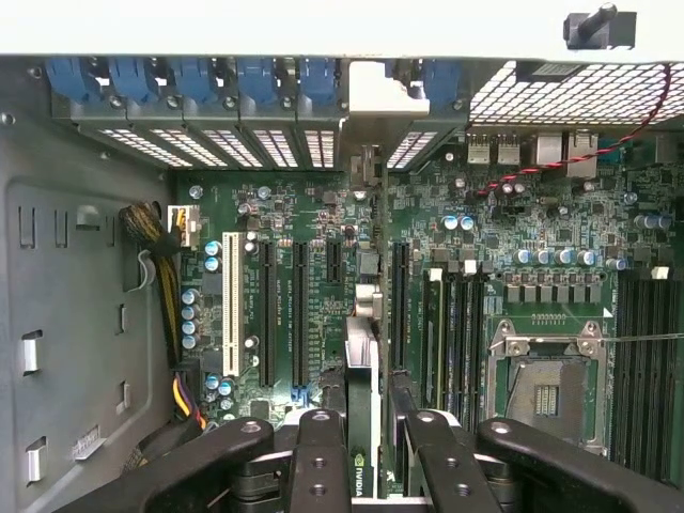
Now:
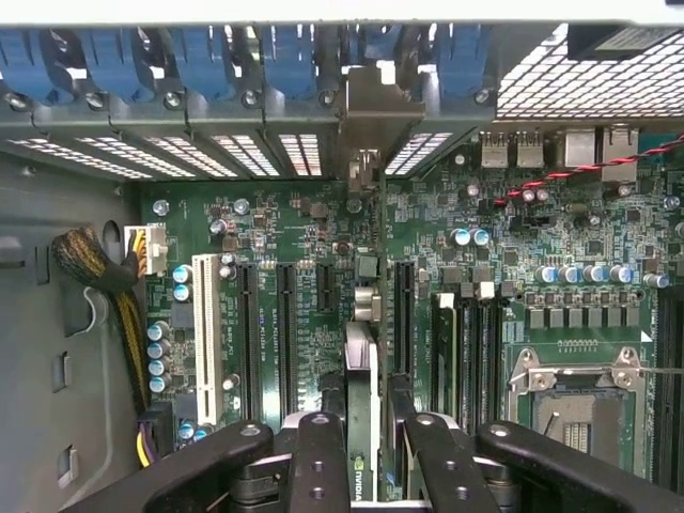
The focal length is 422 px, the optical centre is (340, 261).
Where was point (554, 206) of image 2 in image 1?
[530, 199]
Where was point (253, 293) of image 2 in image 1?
[273, 266]
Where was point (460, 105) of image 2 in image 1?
[441, 111]
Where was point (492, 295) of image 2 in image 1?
[474, 271]
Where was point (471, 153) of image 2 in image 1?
[459, 151]
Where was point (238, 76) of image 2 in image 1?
[279, 86]
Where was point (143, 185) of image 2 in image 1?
[180, 173]
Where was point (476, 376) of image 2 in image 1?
[460, 342]
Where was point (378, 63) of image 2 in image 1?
[382, 79]
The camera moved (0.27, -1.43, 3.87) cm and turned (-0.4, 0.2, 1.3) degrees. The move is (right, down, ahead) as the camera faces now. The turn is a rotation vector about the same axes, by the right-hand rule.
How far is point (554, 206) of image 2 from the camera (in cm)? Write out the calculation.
Same point in image 1: (530, 199)
Lens distortion: small
Without the rotation = (530, 199) rotated by (0.4, -0.2, -1.3) degrees = (527, 192)
Shift in x = 527 - 554 = -27 px
Pixels from centre = 527 - 340 = 187 px
Depth = (focal length × move right - pixels from centre × move ahead) / shift = (422 × 0.27 - 187 × 3.87) / (-27) = (113.94 - 723.69) / (-27) = -609.75 / (-27) = 22.6 cm
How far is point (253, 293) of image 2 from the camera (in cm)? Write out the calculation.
Same point in image 1: (273, 266)
Lens distortion: small
Without the rotation = (273, 266) rotated by (0.4, -0.2, -1.3) degrees = (272, 265)
Shift in y = 265 - 293 = -28 px
Pixels from centre = 265 - 261 = 4 px
Depth = (focal length × move down - pixels from centre × move ahead) / shift = (422 × (-1.43) - 4 × 3.87) / (-28) = (-603.46 - 15.48) / (-28) = -618.94 / (-28) = 22.1 cm
